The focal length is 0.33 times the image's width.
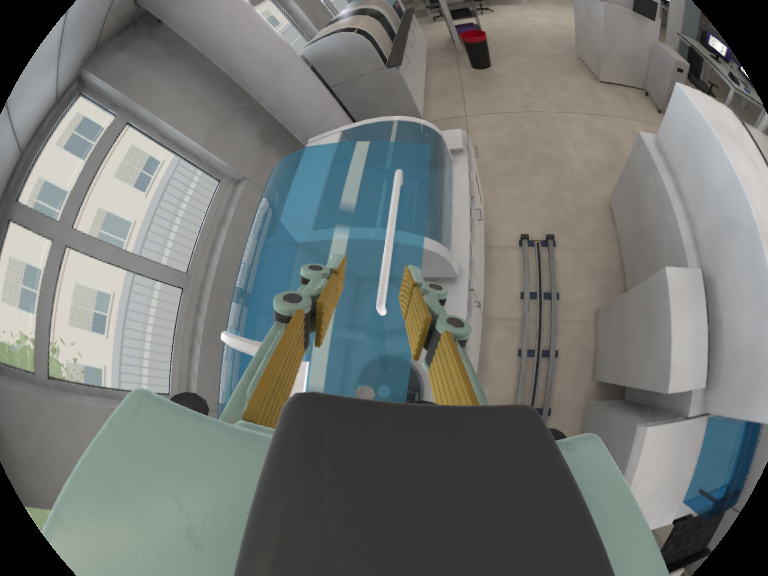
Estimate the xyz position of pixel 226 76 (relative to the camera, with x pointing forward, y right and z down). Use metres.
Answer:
(1.323, -1.341, -1.801)

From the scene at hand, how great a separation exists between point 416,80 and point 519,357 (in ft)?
10.896

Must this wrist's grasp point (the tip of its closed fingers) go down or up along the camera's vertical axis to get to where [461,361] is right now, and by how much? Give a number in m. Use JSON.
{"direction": "down", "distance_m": 0.033}

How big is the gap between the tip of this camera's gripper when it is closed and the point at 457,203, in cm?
118.4

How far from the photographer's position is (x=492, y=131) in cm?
226.9

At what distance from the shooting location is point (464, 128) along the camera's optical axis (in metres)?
2.432

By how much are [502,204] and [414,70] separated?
7.179 ft

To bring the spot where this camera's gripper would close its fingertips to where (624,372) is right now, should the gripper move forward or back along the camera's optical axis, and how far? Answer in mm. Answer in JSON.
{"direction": "forward", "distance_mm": 723}

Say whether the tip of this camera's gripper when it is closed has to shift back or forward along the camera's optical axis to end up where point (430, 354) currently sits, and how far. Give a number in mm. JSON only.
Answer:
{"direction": "back", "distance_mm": 64}

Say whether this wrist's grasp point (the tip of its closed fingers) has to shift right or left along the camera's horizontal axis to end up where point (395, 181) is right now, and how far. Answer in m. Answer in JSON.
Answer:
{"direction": "right", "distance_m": 0.025}

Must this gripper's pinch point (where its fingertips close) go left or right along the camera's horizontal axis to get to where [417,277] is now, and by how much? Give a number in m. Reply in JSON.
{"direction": "right", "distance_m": 0.035}

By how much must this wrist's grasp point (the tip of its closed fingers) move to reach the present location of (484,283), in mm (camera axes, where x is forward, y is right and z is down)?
(1745, 824, -36)

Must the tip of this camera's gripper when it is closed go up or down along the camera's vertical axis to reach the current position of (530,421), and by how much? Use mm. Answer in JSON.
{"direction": "down", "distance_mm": 16}

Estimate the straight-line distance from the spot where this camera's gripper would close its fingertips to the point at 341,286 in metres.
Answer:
0.029

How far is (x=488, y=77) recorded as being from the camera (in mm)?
2507

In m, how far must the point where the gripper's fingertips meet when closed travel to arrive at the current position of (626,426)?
1.466

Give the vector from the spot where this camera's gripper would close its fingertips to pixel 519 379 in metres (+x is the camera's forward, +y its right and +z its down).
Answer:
(1.400, 1.007, 0.674)

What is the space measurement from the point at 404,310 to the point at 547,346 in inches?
75.16

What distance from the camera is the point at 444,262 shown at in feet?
3.169

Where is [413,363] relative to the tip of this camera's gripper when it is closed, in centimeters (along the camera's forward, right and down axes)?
(91.4, 14.3, 34.5)
